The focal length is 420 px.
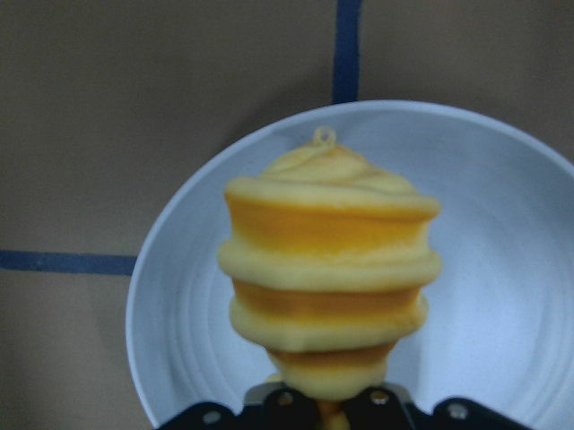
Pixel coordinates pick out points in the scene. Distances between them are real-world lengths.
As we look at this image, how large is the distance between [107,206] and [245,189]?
108 mm

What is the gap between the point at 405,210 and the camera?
0.345ft

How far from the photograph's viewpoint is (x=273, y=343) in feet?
0.35

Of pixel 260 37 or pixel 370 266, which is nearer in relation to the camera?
pixel 370 266

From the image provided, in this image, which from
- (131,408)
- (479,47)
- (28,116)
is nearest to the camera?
(479,47)

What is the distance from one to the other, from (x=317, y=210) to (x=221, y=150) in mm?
89

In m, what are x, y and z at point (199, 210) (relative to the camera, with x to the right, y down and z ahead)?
(-0.031, -0.002, 0.147)

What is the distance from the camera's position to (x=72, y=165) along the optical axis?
0.601 feet

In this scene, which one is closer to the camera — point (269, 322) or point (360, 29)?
point (269, 322)

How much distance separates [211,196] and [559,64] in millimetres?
136

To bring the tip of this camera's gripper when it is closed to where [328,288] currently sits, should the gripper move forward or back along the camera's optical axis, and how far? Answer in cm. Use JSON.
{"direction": "back", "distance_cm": 6.1}

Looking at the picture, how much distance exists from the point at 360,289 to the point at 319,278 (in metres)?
0.01

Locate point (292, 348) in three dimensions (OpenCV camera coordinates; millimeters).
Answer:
(1, 33, 103)

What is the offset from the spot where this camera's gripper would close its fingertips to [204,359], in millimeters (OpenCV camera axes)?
(-51, 9, 31)

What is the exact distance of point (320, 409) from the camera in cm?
11.2

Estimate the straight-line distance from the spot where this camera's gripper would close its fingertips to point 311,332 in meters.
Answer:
0.07

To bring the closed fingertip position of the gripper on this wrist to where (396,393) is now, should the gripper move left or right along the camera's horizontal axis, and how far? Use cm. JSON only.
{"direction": "right", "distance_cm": 1.9}

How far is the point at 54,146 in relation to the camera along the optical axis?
18.2 centimetres

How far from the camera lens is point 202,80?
0.17m

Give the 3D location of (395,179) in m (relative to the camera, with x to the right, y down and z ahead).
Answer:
(0.029, -0.009, 0.112)

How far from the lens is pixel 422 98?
0.16 metres

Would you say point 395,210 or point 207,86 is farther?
point 207,86

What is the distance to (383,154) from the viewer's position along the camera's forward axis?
160 mm

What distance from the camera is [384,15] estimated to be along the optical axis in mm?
154

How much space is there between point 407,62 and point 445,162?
0.04 meters

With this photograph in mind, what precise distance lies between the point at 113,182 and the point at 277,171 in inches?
3.98

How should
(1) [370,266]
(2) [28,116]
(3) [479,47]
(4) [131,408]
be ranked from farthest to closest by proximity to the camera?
(4) [131,408], (2) [28,116], (3) [479,47], (1) [370,266]
